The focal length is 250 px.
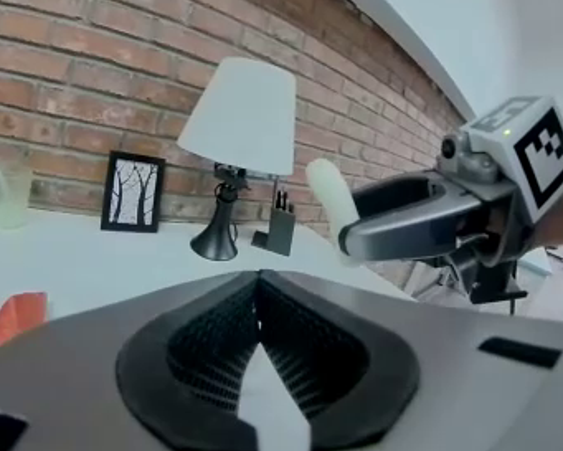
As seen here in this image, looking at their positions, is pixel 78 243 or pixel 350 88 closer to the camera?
pixel 78 243

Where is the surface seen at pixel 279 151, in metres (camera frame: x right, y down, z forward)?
(-0.002, -0.118, 0.387)

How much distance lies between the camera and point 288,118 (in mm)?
388

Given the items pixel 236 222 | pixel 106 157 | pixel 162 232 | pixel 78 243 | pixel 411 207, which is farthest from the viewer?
pixel 236 222

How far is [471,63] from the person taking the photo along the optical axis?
0.943 m

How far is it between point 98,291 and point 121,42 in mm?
424

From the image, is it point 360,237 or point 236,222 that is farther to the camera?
point 236,222

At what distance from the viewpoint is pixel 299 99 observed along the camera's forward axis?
23.63 inches

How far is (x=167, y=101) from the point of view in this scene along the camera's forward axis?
42.1 centimetres

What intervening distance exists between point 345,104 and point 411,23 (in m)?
0.333

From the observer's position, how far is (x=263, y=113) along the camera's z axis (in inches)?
13.93

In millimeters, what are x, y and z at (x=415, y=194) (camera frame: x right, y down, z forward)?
(122, -24, 215)

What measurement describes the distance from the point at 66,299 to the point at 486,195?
0.424m

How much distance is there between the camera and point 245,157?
354mm

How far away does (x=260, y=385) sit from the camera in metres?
0.277

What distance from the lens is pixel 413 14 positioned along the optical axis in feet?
1.764

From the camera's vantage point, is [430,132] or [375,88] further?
[430,132]

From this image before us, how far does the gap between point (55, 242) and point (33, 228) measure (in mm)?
58

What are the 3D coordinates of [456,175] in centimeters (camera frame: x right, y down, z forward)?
(13.8, -3.2, 17.5)

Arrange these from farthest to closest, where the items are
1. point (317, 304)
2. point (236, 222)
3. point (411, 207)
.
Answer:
point (236, 222) > point (411, 207) > point (317, 304)

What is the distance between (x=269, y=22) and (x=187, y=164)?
15.37 inches

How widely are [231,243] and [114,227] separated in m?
0.233

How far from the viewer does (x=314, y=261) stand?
1.985 feet
